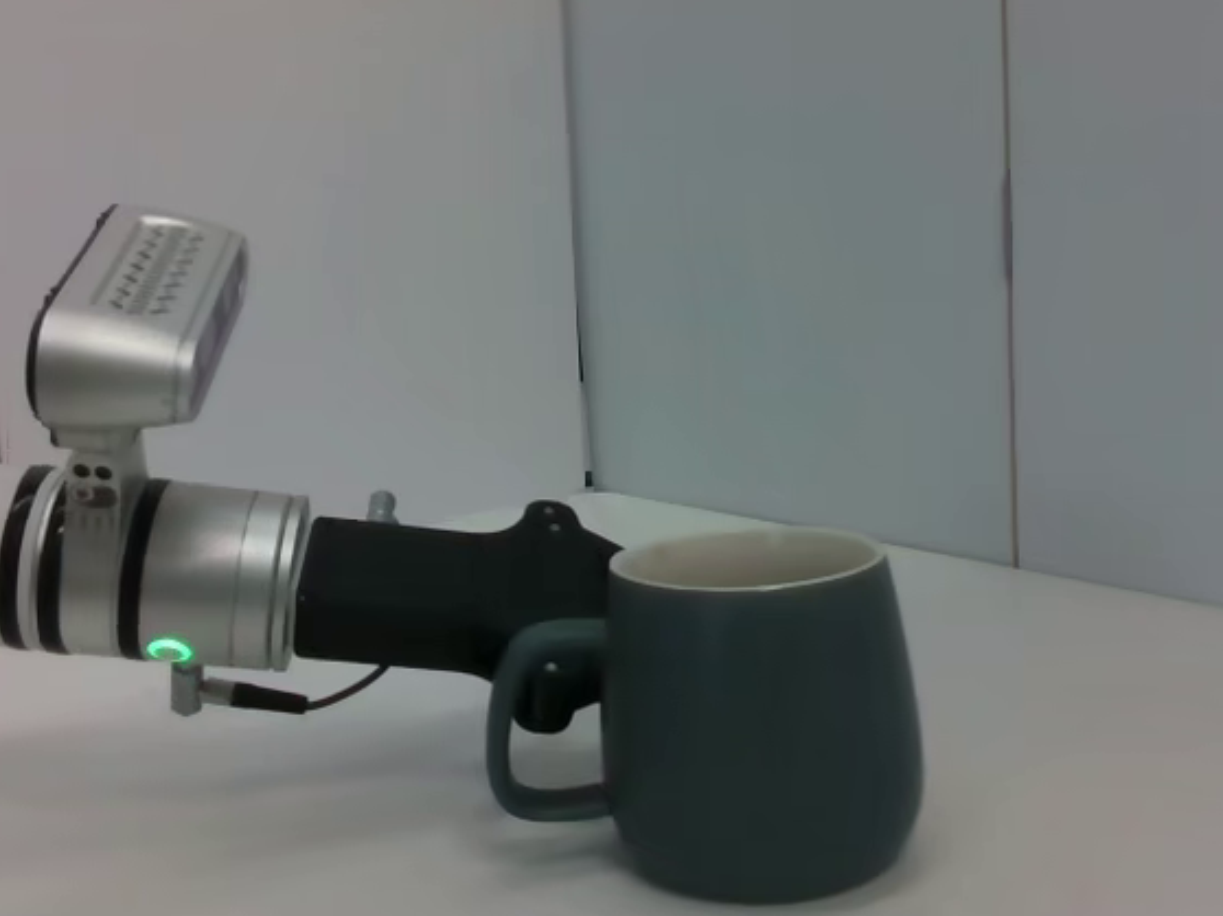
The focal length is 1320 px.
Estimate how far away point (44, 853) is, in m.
0.418
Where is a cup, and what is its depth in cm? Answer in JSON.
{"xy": [761, 722], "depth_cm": 35.7}
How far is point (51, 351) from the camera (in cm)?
35.4
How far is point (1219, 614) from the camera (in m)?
0.594
